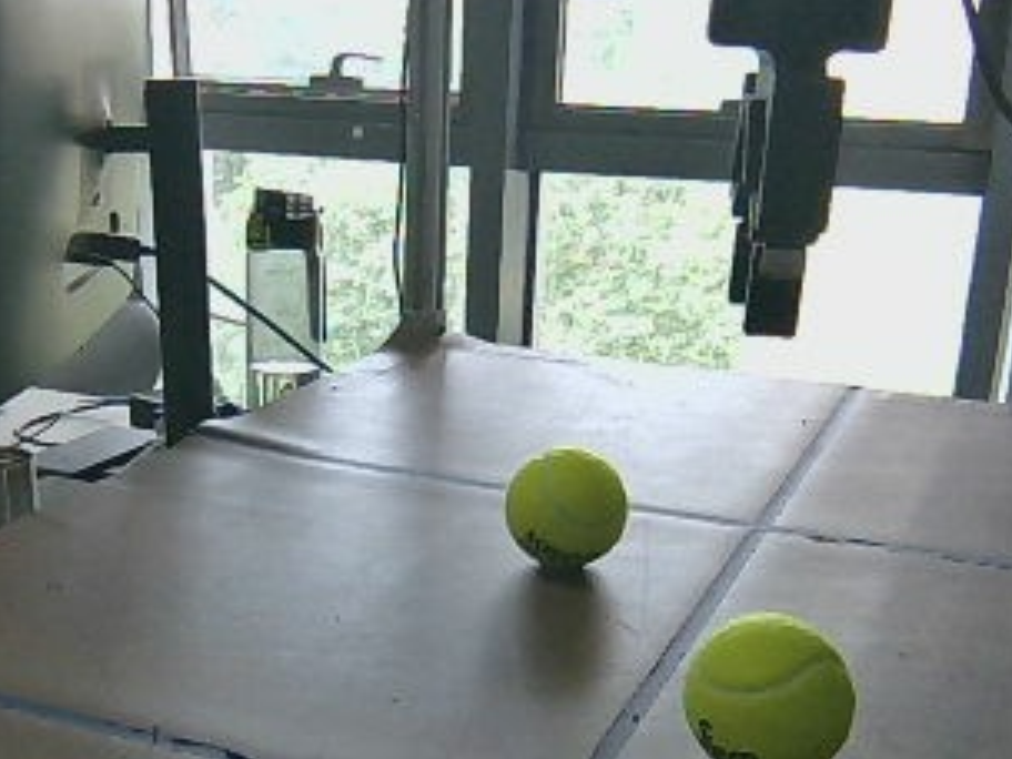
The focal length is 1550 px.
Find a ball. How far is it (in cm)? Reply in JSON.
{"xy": [767, 690], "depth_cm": 60.2}
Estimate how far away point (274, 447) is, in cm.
107.8
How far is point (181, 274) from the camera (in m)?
1.221
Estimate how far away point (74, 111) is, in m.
1.144
